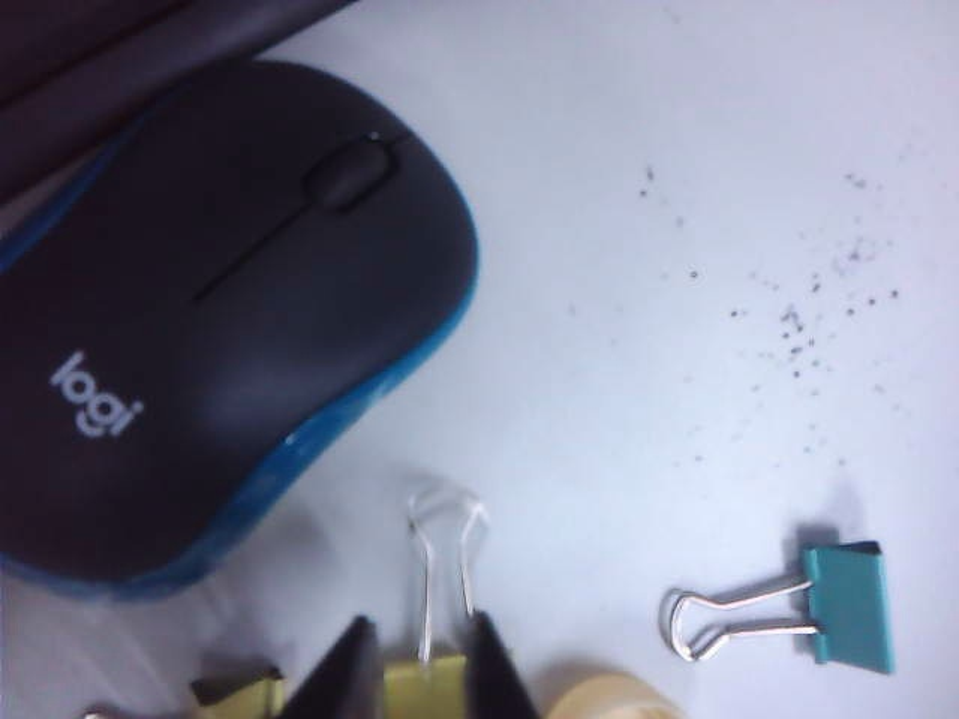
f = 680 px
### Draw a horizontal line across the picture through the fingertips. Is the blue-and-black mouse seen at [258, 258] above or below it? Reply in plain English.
The blue-and-black mouse seen at [258, 258] appears above the fingertips in the picture.

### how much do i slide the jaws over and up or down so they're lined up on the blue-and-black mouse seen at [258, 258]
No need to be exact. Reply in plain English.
Pointing the fingers straight at the blue-and-black mouse calls for a shift of 2 cm to the left and 5 cm up.

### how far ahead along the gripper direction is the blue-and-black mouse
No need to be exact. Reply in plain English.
The approach-axis offset between the TCP and the blue-and-black mouse is 3 cm.

